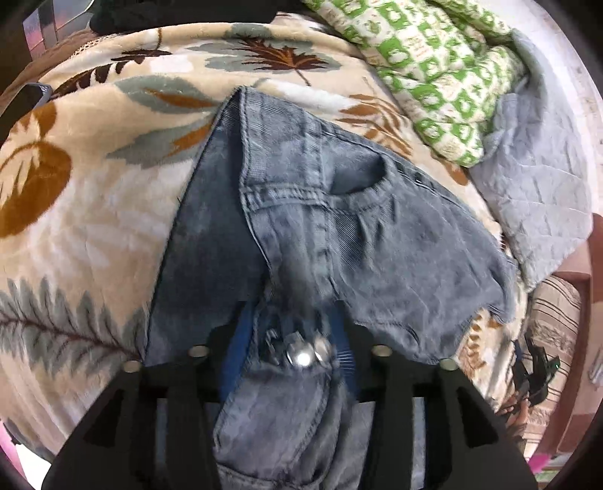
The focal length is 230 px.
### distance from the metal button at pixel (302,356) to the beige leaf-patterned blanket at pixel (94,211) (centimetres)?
15.9

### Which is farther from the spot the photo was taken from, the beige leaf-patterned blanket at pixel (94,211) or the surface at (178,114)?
surface at (178,114)

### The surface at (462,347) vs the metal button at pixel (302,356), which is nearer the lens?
metal button at pixel (302,356)

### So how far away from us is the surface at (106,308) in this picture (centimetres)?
10.6

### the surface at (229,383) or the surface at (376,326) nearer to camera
surface at (229,383)

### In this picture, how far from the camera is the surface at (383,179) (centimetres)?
18.0

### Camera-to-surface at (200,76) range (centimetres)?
12.6

